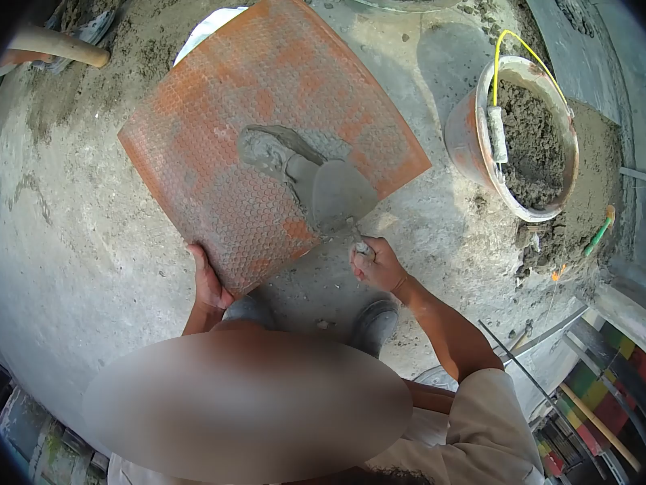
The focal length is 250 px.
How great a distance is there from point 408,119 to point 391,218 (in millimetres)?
222

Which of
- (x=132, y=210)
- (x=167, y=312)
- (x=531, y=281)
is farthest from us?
(x=531, y=281)

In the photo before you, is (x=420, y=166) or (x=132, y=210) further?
(x=132, y=210)

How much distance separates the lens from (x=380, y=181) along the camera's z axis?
356 millimetres

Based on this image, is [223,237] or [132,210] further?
[132,210]

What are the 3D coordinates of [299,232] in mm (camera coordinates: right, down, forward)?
(-36, -15, 378)

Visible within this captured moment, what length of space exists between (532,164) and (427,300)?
352 millimetres

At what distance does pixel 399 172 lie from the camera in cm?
35.1

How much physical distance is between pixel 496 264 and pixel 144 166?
84.5 cm

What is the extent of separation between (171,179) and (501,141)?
1.617ft

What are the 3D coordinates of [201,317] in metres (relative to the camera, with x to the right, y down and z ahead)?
(-0.211, 0.128, 0.378)

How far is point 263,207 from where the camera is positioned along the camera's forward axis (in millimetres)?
365

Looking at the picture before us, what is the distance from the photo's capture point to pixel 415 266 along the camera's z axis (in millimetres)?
600

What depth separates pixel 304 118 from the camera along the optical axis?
32.5 centimetres

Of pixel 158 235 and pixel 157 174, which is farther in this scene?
pixel 158 235

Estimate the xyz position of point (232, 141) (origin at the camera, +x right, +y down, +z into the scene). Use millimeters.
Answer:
(-136, -151, 333)

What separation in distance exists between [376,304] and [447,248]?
0.224 meters

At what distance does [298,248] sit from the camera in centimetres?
38.7

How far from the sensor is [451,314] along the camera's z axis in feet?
1.173

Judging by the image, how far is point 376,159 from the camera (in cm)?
34.6

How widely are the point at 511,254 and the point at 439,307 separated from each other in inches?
15.36

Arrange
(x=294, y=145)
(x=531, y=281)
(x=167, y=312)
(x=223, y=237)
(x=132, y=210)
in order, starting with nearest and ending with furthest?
(x=294, y=145) → (x=223, y=237) → (x=132, y=210) → (x=167, y=312) → (x=531, y=281)

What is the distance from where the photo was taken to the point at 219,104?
31.3 centimetres
